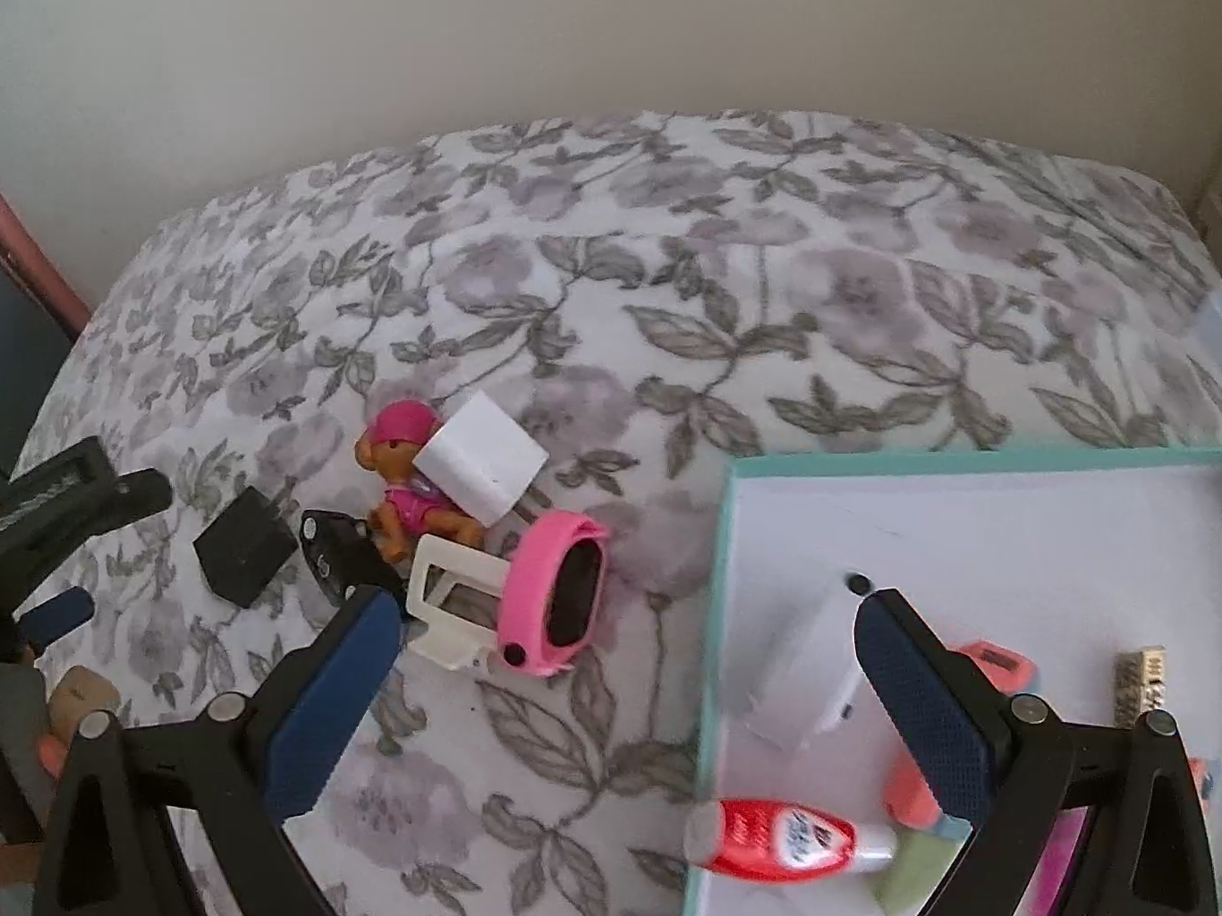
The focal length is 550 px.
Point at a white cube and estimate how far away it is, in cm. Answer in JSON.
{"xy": [484, 469], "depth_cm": 20.8}
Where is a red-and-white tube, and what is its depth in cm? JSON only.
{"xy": [779, 837], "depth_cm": 12.0}
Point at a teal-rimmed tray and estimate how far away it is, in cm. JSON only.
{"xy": [716, 658], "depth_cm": 16.6}
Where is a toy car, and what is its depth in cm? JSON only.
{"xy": [336, 551], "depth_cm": 21.0}
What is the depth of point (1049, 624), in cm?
16.1
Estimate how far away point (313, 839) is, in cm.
16.8
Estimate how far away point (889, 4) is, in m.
0.29
